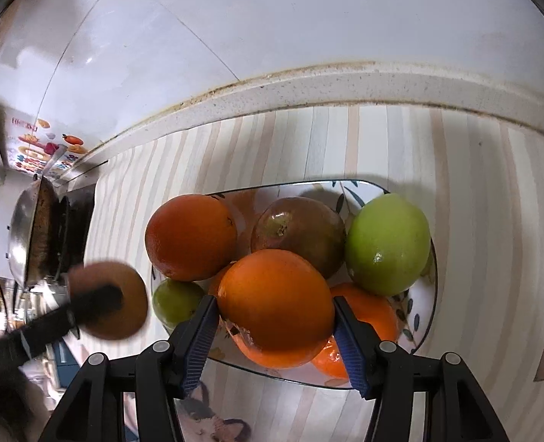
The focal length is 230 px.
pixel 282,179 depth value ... 23.0 cm.
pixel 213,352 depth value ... 19.1 cm.
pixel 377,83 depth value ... 18.1 cm.
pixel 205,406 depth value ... 20.5 cm.
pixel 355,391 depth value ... 15.0 cm.
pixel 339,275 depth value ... 15.0 cm.
